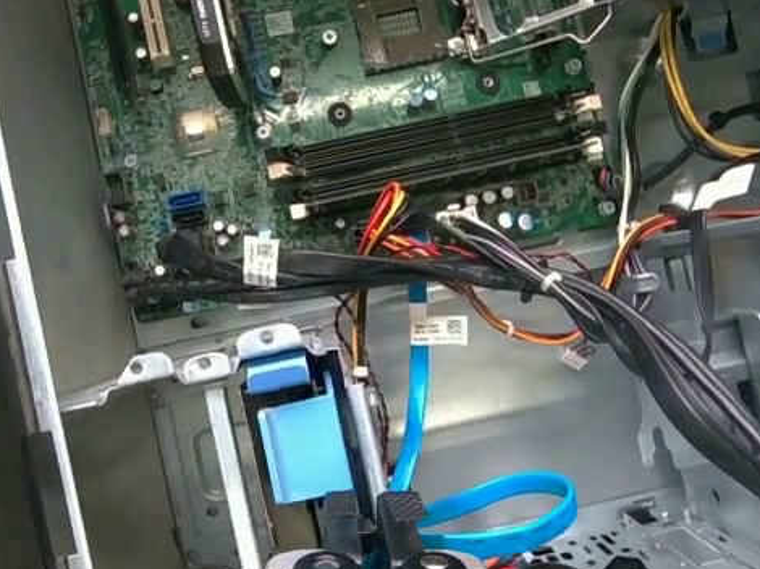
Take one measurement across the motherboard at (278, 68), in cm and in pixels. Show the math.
Real size ≈ 24.9 cm
Opposite edges: (90, 104), (605, 7)
Size in pixels = √((605 - 90)² + (104 - 7)²) = 524 px
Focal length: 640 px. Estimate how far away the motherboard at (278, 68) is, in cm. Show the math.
Distance from the camera = focal length × real size / size in pixels = 640 × 24.9 / 524 = 30.4 cm
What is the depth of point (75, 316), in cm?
23.7
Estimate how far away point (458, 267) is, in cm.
25.6
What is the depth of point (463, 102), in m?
0.316
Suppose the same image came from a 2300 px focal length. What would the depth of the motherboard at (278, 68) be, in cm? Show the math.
Distance from the camera = focal length × real size / size in pixels = 2300 × 24.9 / 524 = 109.3 cm
